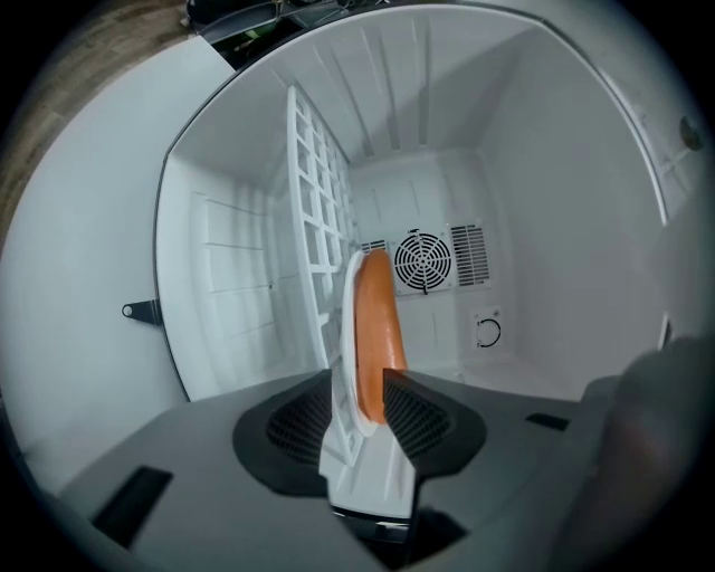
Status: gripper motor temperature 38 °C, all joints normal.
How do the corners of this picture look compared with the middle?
The corners are dark, while the middle is brighter.
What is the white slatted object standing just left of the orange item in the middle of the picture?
It is a white shelf rack with a grid of openings.
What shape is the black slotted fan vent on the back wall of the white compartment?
Round
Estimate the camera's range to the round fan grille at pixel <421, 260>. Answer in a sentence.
The camera sees the round fan grille at pixel <421, 260> at a depth of 23.7 centimetres.
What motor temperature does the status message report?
38 °C
